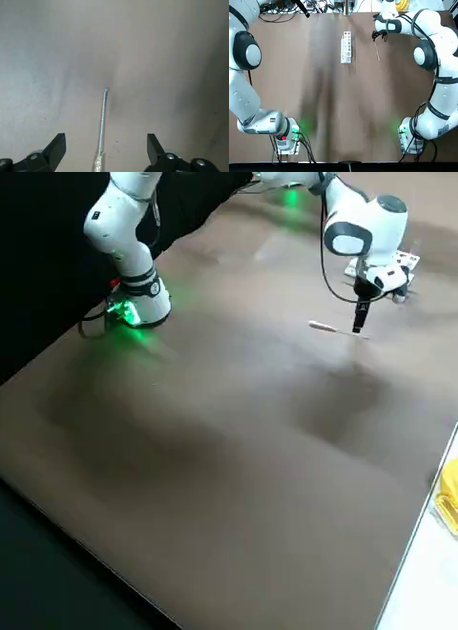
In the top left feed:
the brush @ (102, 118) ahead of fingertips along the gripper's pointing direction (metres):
0.053
